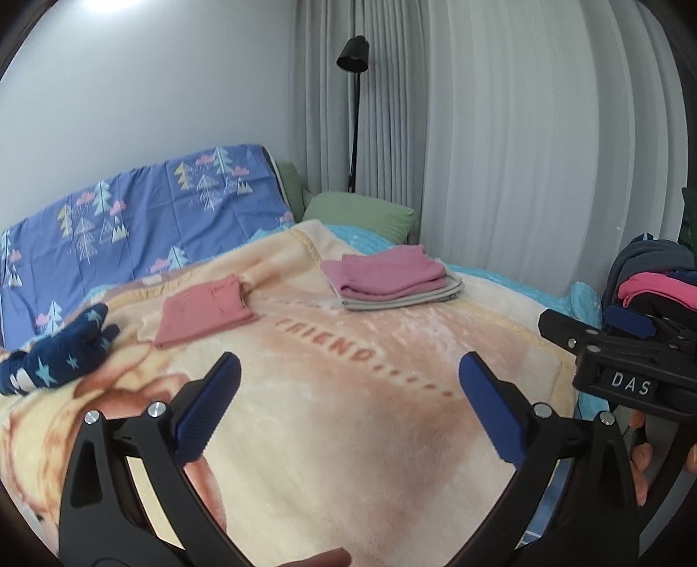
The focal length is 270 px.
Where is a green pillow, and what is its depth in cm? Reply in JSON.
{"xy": [349, 209], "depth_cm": 105.9}
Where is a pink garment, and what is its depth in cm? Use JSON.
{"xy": [209, 308], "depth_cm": 47.7}
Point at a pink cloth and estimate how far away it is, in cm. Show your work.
Pixel: (397, 272)
Endpoints: (332, 283), (443, 265)
Size in pixels = √((443 - 332)² + (283 - 265)²) = 112 px
Actual size ≈ 19.2 cm
Depth = focal length × actual size / size in pixels = 270 × 19.2 / 112 = 46.3 cm
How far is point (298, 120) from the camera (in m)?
1.37
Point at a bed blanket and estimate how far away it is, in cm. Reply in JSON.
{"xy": [349, 438], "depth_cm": 23.1}
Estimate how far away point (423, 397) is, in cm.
26.6
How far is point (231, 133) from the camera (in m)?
1.19
